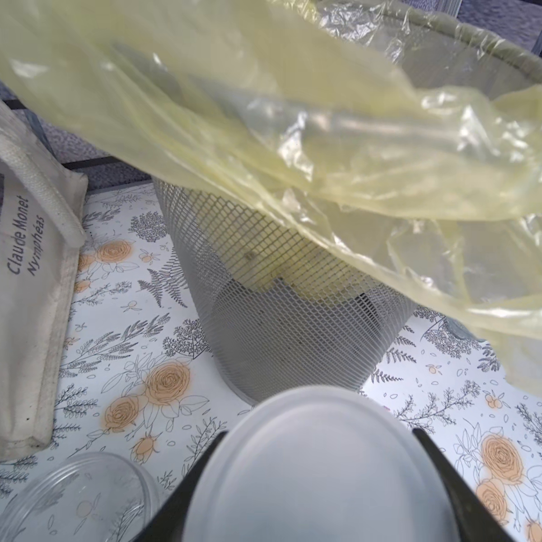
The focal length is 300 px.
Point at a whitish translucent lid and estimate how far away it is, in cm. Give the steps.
Pixel: (319, 471)
Opposite edges: (207, 464), (432, 464)
Span in pixels = 432 - 207 = 225 px
Actual span: about 5.5 cm
Depth = focal length * actual span / span in pixels = 300 * 5.5 / 225 = 7.3 cm
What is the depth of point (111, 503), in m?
0.230
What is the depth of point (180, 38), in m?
0.077
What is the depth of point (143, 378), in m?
0.294
